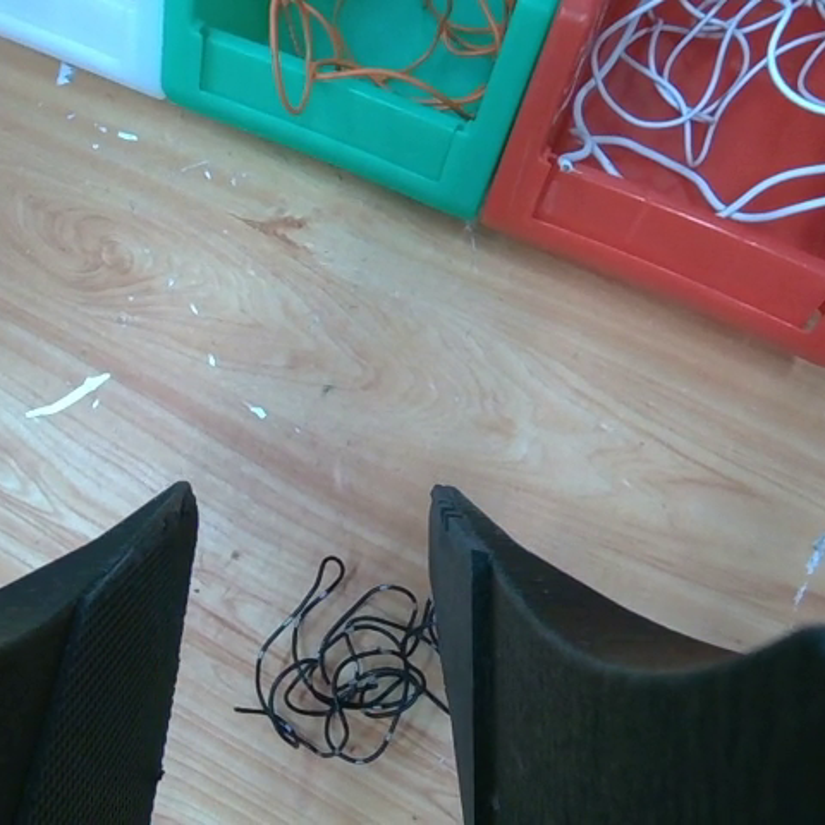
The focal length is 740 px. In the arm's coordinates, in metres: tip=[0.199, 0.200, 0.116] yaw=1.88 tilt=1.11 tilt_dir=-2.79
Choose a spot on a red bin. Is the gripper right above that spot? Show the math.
Red bin: pixel (803, 279)
Spot straight below the gripper: (355, 539)
Offset right in the picture ~ 0.135 m
Offset up in the picture ~ 0.071 m
Picture right, in the arm's axes = (cos(yaw), sin(yaw)) = (cos(1.88), sin(1.88)) = (-0.304, 0.953)
Picture up, in the arm's axes = (-sin(yaw), cos(yaw)) = (-0.953, -0.304)
Move = offset right * picture right + offset up * picture up = 0.135 * (-0.304, 0.953) + 0.071 * (-0.953, -0.304) = (-0.109, 0.107) m
Target = tip + move = (0.199, 0.200) + (-0.109, 0.107) = (0.090, 0.307) m
Length of the move = sqrt((-0.109)**2 + 0.107**2) = 0.153 m
Lined up (within 0.02 m)? 0.153 >= 0.02, so no
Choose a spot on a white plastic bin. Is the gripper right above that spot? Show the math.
White plastic bin: pixel (100, 35)
Spot straight below the gripper: (355, 539)
Offset right in the picture ~ -0.086 m
Offset up in the picture ~ 0.171 m
Picture right, in the arm's axes = (cos(yaw), sin(yaw)) = (cos(1.88), sin(1.88)) = (-0.304, 0.953)
Picture up, in the arm's axes = (-sin(yaw), cos(yaw)) = (-0.953, -0.304)
Move = offset right * picture right + offset up * picture up = -0.086 * (-0.304, 0.953) + 0.171 * (-0.953, -0.304) = (-0.137, -0.134) m
Target = tip + move = (0.199, 0.200) + (-0.137, -0.134) = (0.062, 0.066) m
Length of the move = sqrt((-0.137)**2 + (-0.134)**2) = 0.192 m
Lined up (within 0.02 m)? 0.192 >= 0.02, so no
